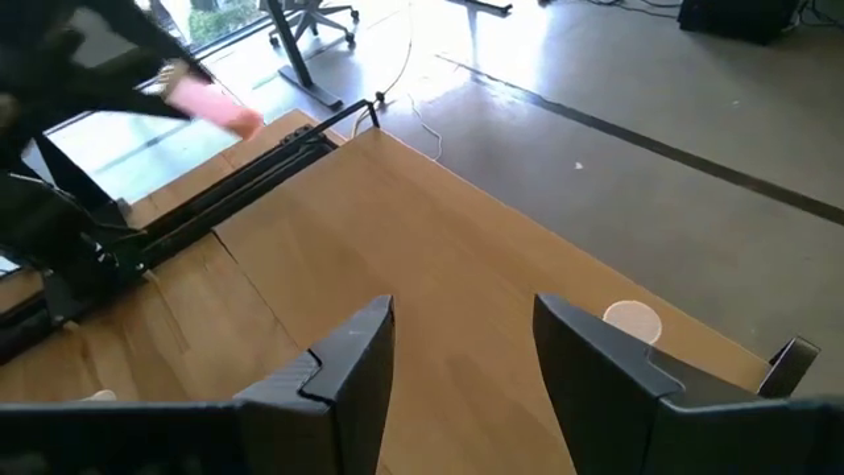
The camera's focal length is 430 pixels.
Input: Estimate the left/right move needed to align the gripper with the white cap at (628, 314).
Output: right 3.4 in
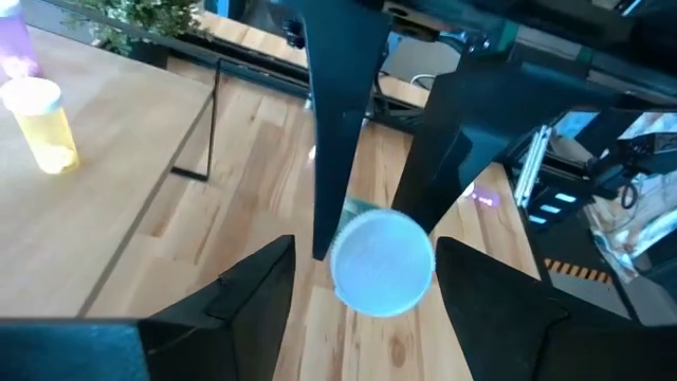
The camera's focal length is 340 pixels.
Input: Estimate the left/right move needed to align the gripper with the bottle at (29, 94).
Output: left 7.4 in
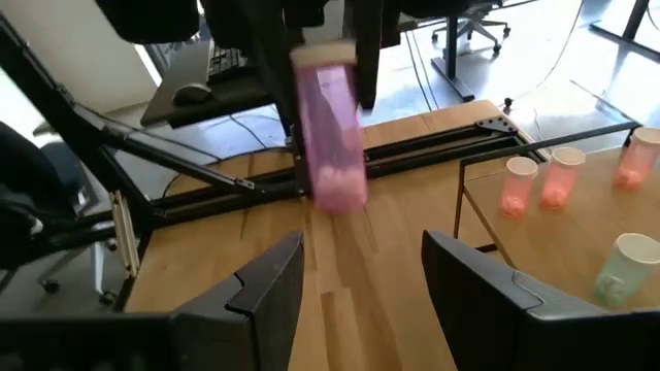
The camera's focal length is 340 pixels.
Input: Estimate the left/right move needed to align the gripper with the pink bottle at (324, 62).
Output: left 0.6 in
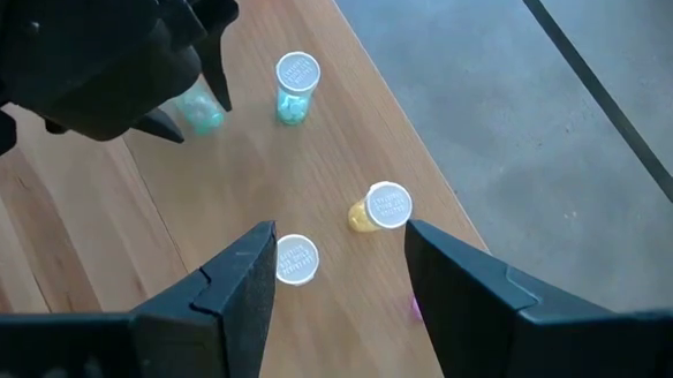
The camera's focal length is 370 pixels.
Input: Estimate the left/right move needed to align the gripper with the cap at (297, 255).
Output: left 0.7 in
